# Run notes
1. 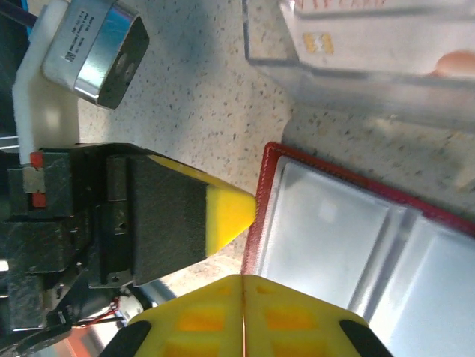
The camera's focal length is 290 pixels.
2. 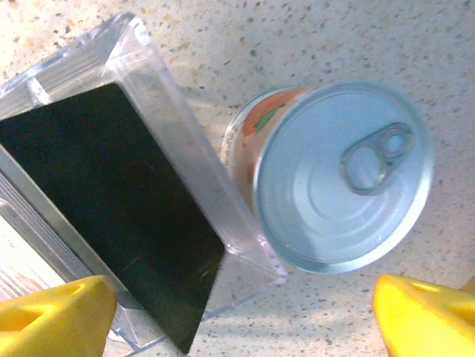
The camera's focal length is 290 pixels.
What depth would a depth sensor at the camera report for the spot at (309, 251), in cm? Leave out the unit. 11.5
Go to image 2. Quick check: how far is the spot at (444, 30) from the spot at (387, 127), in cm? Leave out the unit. 11.5
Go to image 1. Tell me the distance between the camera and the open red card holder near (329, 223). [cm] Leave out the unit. 14.5
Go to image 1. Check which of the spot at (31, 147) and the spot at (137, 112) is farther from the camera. spot at (137, 112)
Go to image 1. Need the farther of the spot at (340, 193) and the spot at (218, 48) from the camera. spot at (218, 48)
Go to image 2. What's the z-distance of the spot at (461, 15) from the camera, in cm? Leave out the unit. 17.3
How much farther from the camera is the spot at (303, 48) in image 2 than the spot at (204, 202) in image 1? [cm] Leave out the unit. 2.1
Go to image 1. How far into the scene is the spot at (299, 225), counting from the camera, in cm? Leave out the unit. 15.8
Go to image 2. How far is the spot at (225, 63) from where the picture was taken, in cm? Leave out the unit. 14.7
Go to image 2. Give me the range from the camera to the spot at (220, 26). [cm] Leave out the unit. 14.2
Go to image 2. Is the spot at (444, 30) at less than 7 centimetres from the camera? Nope
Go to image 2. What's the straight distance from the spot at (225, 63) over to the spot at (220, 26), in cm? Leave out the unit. 1.7
